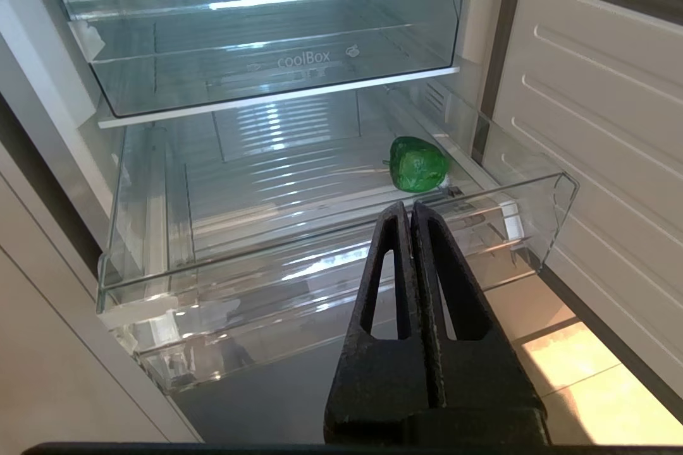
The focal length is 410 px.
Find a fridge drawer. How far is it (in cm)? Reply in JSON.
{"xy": [180, 54], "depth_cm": 44.2}
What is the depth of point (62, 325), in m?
0.586
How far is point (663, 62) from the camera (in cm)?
33.0
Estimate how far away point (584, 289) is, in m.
0.467
